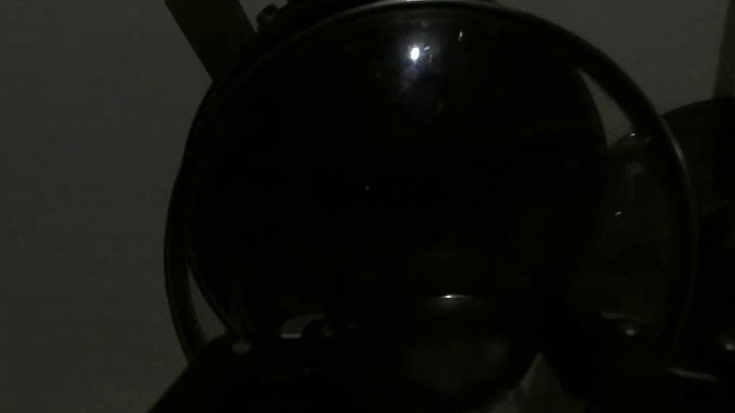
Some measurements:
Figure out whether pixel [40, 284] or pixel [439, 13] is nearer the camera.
pixel [439, 13]
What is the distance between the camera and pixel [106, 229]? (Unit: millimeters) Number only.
348
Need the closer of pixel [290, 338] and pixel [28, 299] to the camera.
pixel [290, 338]
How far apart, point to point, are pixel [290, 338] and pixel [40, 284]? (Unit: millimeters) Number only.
313
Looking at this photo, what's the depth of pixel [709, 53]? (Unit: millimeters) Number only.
345
